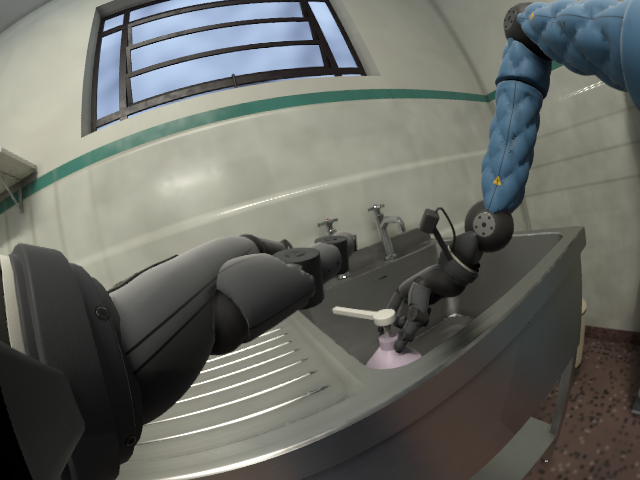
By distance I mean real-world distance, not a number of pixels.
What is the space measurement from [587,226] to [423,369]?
1.45 meters

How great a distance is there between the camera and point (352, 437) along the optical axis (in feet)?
0.65

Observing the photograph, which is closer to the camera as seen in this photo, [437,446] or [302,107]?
[437,446]

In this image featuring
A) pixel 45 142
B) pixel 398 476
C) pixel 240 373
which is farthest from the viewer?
pixel 45 142

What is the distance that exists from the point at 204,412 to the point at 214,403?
22 mm

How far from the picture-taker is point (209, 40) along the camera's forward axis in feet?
2.76

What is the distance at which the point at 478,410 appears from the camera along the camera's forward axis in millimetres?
261

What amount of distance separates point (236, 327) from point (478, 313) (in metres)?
0.92

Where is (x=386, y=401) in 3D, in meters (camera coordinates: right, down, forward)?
(0.062, 0.151, 0.211)

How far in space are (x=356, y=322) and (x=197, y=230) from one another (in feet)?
1.80

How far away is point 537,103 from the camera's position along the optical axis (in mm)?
227

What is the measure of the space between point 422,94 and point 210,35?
990mm

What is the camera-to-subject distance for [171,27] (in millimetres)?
785

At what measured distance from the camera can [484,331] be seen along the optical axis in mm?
257

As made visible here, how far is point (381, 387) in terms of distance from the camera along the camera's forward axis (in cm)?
23.7

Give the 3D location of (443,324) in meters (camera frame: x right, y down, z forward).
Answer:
(0.436, 0.298, 0.835)

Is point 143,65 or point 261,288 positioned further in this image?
point 143,65

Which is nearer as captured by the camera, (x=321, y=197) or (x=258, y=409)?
(x=258, y=409)

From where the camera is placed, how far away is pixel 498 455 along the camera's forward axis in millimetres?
520

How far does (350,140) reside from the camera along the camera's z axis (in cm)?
90.4

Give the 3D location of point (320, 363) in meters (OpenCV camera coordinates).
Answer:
(0.001, 0.171, 0.340)

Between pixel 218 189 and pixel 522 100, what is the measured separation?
77.0 centimetres

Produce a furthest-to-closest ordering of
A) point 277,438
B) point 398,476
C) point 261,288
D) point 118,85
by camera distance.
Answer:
point 118,85, point 398,476, point 277,438, point 261,288
